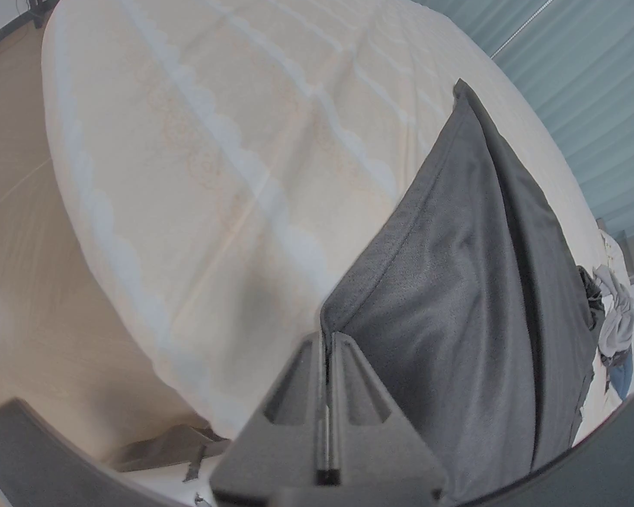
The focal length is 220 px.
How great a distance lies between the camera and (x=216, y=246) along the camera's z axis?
9.3 centimetres

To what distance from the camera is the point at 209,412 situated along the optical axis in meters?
0.083

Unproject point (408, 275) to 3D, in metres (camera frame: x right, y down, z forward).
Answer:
(0.049, 0.012, 0.114)

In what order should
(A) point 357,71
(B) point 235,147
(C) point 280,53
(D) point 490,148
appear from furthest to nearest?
(D) point 490,148
(A) point 357,71
(C) point 280,53
(B) point 235,147

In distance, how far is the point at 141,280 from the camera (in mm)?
80

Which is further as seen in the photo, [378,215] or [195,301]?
[378,215]

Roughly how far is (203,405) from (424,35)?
1.947 ft

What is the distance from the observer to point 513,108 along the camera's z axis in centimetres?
38.1

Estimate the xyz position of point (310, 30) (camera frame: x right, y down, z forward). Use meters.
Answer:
(-0.009, -0.218, 0.155)

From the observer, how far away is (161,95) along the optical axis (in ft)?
0.308

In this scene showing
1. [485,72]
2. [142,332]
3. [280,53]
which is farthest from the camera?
[485,72]

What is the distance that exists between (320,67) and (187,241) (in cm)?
16.5

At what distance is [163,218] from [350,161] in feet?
0.349

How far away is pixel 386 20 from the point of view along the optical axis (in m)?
0.239

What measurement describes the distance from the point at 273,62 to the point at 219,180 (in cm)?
10.9

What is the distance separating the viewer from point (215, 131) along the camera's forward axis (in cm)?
10.2

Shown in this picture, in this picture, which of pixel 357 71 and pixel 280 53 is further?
pixel 357 71

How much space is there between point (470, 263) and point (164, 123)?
201 millimetres

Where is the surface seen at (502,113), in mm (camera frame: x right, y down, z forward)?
(369, -263, 303)

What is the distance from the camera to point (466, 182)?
157mm

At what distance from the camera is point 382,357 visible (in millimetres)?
104

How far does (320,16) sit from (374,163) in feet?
0.722

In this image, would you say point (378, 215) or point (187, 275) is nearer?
point (187, 275)
